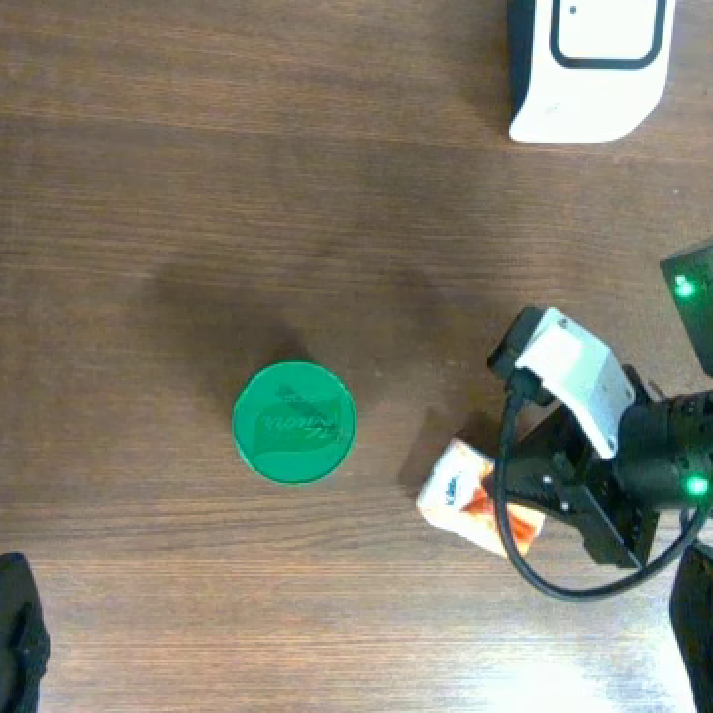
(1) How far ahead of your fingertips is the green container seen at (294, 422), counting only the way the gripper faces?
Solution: 21.9 centimeters
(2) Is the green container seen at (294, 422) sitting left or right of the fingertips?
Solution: left
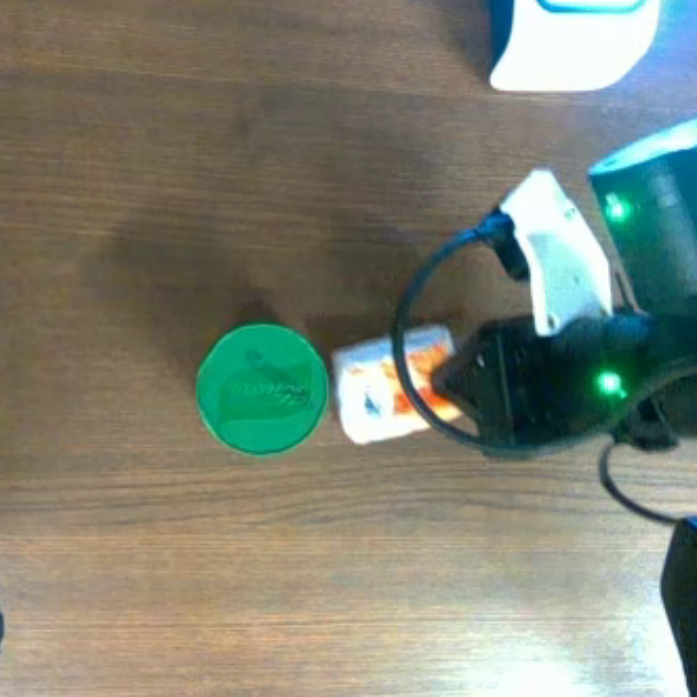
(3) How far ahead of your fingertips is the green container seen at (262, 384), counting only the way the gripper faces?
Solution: 22.1 centimeters
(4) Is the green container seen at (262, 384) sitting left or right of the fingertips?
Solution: left
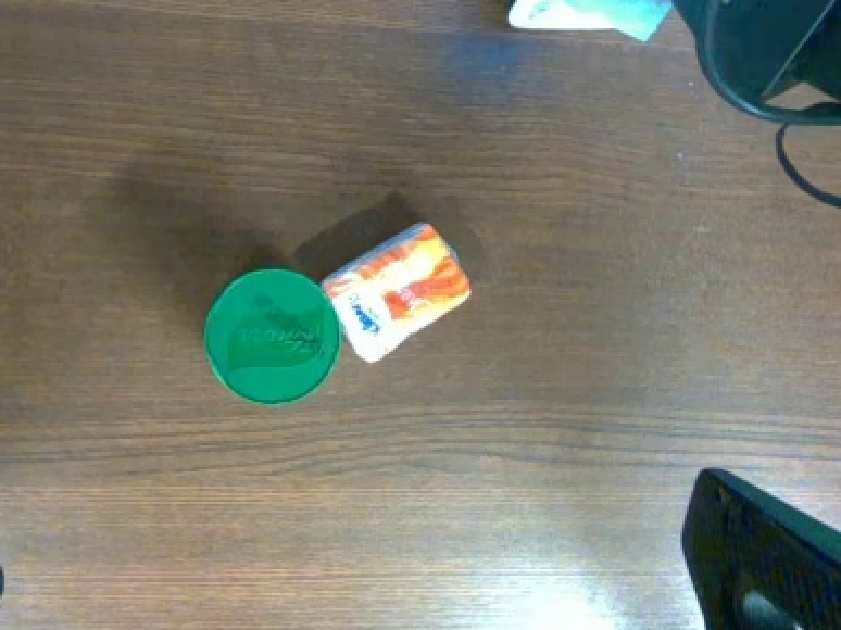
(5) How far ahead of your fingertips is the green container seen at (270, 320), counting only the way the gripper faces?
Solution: 22.3 centimeters
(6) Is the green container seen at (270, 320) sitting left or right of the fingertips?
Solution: left
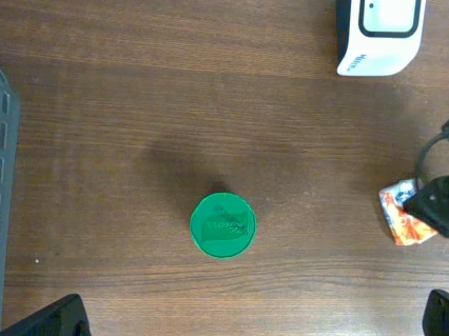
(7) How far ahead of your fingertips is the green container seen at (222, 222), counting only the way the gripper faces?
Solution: 22.0 centimeters
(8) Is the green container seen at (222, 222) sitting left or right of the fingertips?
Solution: left
